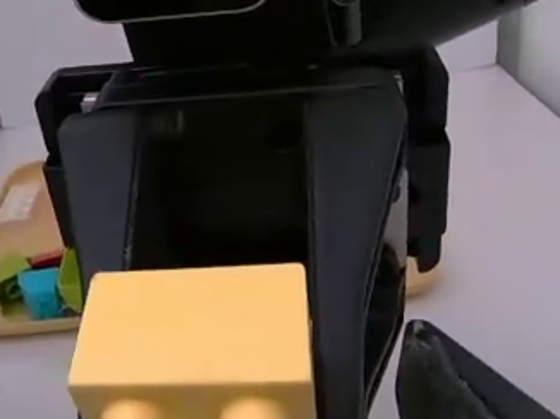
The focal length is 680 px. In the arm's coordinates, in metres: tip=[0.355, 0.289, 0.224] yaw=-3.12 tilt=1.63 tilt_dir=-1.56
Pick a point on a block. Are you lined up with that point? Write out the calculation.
Block: at (193, 330)
Spot straight below the gripper: (190, 361)
Error right in the image ≈ 0.001 m
Error up in the image ≈ -0.001 m
Image right, in the arm's axes = (cos(yaw), sin(yaw)) = (cos(-3.12), sin(-3.12)) = (-1.000, -0.022)
Image up, in the arm's axes = (-sin(yaw), cos(yaw)) = (0.022, -1.000)
Move = error right × image right + error up × image up = 0.001 × (-1.000, -0.022) + (-0.001) × (0.022, -1.000) = (-0.001, 0.001) m
New position = tip + move = (0.355, 0.289) + (-0.001, 0.001) = (0.354, 0.290) m
Length of the move = √((-0.001)² + 0.001²) = 0.001 m
Lined up (within 0.02 m)? 0.001 < 0.02, so yes
